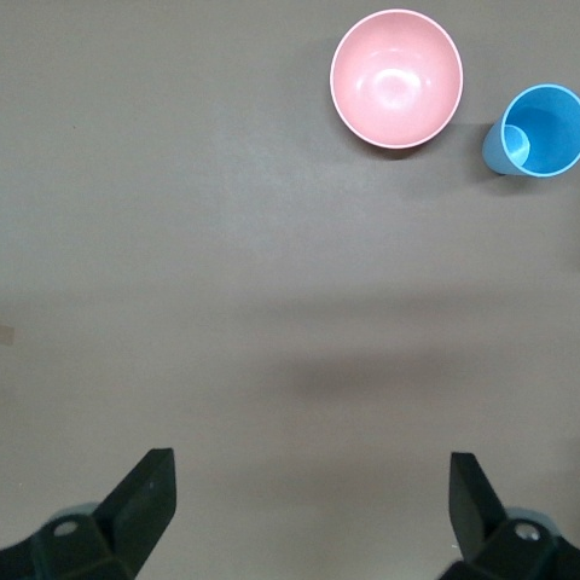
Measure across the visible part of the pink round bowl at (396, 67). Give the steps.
True span ≈ 13.5 cm
Edges: (330, 79), (462, 79)
Span in the image = 462 − 330 = 132 px
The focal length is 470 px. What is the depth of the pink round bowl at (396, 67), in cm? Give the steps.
Distance = focal length × true span / span in the image = 470 × 13.5 / 132 = 48.1 cm
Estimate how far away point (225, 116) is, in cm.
52.6
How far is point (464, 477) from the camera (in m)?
0.130
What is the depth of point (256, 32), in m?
0.514
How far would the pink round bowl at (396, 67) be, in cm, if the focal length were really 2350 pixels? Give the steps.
Distance = focal length × true span / span in the image = 2350 × 13.5 / 132 = 240.3 cm
